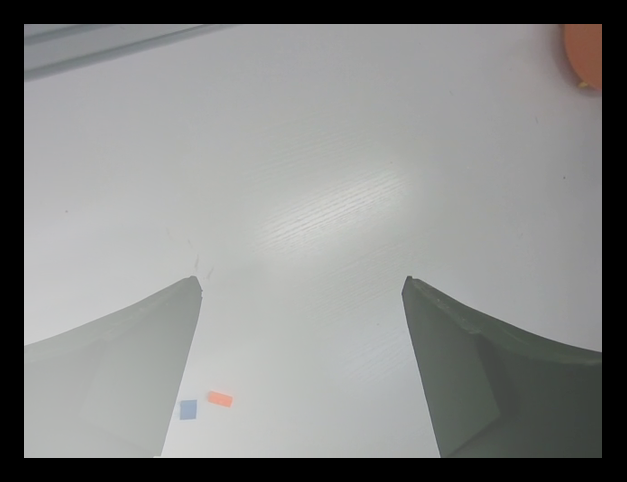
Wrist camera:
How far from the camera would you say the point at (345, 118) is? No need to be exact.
401 millimetres.
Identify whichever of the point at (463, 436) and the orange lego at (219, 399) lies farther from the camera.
The orange lego at (219, 399).
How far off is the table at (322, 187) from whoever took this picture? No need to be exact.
393 millimetres.
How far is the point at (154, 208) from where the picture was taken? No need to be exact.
348 millimetres.
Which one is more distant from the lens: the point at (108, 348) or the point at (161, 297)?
The point at (161, 297).
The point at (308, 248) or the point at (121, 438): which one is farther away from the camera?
The point at (308, 248).
